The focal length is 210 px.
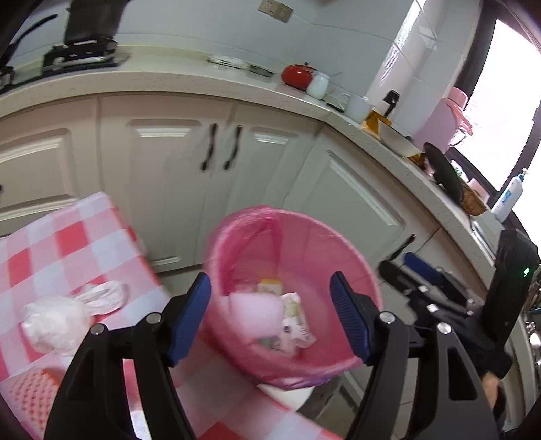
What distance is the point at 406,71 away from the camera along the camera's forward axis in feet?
2.084

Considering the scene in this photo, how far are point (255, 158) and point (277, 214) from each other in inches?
12.57

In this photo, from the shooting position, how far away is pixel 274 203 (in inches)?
30.47

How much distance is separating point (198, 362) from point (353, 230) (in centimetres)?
51.4

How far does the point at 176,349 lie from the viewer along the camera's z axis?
0.066 metres

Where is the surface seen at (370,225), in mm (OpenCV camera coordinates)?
(268, 14, 523)

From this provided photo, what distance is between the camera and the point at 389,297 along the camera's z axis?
19.21 inches

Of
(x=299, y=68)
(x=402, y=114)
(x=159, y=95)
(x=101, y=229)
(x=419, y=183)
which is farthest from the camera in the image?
(x=402, y=114)

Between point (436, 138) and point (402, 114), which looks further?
point (402, 114)

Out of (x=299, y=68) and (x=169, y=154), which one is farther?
(x=299, y=68)

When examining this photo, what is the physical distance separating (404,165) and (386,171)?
6.5 cm

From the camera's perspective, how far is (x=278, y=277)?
41.6cm

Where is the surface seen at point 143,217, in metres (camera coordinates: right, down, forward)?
(-0.348, -0.009, 0.511)

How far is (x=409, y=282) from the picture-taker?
141 millimetres

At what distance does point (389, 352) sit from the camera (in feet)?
0.183

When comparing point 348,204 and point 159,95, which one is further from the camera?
point 348,204

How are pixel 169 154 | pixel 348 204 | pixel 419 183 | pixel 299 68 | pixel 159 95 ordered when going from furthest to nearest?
pixel 299 68
pixel 348 204
pixel 169 154
pixel 419 183
pixel 159 95

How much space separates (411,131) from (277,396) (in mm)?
1142

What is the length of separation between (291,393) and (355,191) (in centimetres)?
51.4

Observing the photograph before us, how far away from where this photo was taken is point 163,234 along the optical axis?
60.1 centimetres

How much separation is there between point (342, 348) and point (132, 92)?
557 millimetres

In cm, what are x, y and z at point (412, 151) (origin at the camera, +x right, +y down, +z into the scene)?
(36.0, -17.4, 43.0)

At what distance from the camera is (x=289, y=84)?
781mm
